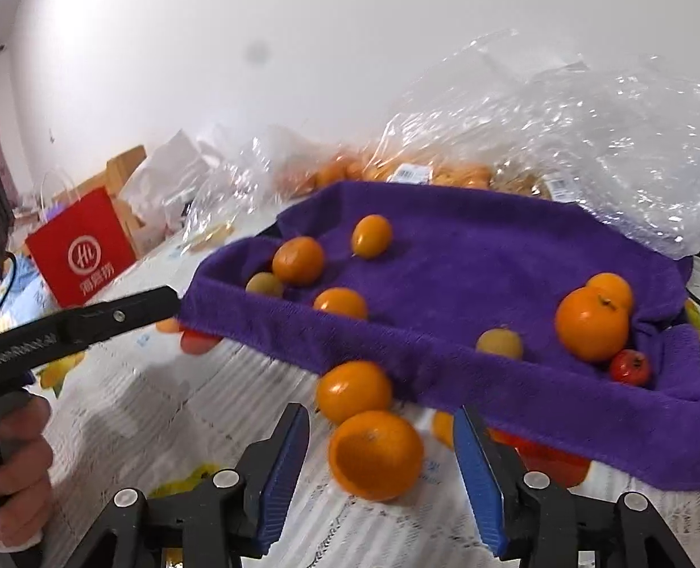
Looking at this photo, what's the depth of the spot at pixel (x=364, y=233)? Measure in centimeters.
It's roughly 28.1cm from the lens.
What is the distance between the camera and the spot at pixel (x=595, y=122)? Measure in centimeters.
Roughly 25.8cm from the viewpoint.
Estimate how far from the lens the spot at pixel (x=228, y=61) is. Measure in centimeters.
It's roughly 56.7cm from the lens.
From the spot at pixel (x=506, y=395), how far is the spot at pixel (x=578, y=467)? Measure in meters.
They're about 0.051m apart.
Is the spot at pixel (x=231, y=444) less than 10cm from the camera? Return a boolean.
False
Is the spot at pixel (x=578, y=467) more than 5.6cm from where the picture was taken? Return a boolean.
True
